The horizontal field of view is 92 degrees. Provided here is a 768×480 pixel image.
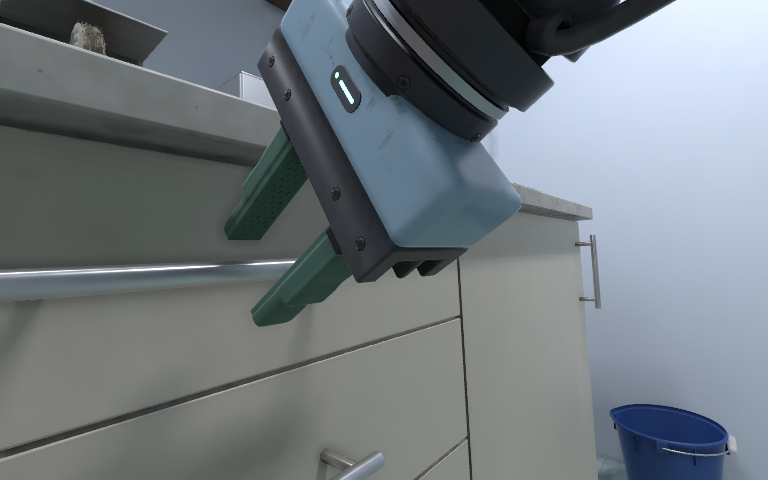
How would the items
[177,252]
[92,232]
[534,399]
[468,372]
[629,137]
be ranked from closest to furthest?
1. [92,232]
2. [177,252]
3. [468,372]
4. [534,399]
5. [629,137]

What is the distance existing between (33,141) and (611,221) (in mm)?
1603

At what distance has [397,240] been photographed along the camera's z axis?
4.31 inches

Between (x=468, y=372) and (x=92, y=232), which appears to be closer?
(x=92, y=232)

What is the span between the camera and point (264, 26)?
82.9 cm

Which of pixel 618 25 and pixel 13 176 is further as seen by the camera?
pixel 13 176

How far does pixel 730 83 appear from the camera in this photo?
119.3 cm

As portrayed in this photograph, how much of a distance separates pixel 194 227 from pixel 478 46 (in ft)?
0.633

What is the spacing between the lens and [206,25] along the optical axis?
0.728 meters

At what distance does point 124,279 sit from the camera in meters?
0.157

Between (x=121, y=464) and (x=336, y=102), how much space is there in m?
0.207

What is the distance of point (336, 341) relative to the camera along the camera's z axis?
0.301m

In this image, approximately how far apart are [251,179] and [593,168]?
155.7 centimetres

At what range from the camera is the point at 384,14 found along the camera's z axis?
10.3cm

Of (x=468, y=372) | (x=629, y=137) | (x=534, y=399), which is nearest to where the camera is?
(x=468, y=372)

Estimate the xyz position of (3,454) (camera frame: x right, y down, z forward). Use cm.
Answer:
(-16.4, 9.3, 16.0)

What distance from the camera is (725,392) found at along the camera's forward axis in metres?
1.197

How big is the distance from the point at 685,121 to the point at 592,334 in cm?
82.0

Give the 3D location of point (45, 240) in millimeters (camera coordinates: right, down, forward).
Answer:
(-157, 0, 172)

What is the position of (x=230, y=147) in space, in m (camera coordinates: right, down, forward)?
(-0.092, -0.055, 0.222)

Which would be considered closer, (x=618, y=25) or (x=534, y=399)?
(x=618, y=25)

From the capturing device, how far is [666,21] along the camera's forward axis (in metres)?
1.301

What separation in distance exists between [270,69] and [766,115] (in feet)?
5.243
